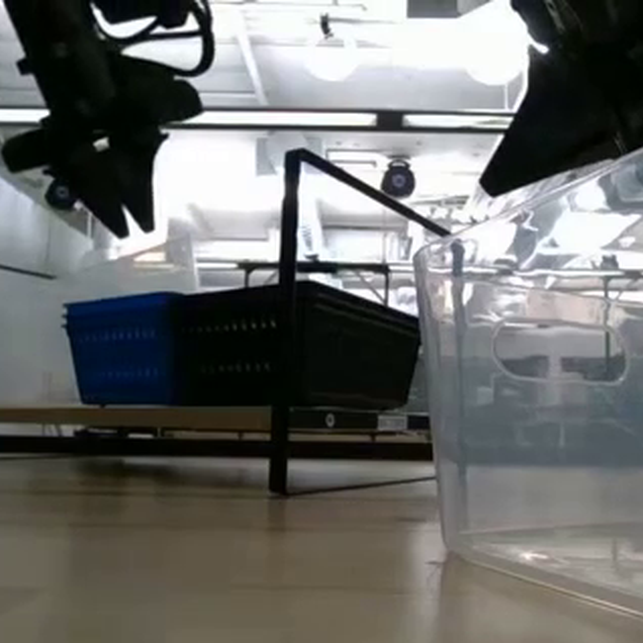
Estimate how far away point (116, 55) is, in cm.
51.5
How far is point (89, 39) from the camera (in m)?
0.490
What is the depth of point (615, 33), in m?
0.307
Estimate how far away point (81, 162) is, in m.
0.538
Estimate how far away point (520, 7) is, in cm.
40.3
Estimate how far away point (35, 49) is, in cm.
48.1
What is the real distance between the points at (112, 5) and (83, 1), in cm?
2.7
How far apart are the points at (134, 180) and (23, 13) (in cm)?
13.3
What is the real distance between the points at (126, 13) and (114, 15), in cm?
1.8
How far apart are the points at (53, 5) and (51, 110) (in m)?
0.072
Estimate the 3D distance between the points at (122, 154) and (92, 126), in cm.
3.2
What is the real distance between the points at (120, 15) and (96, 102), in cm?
7.5
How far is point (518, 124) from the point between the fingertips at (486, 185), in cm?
3.9
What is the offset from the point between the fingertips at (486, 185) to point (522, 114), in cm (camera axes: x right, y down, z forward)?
1.7, -3.5, -2.2
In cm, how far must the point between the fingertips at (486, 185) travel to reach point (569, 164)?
4.9
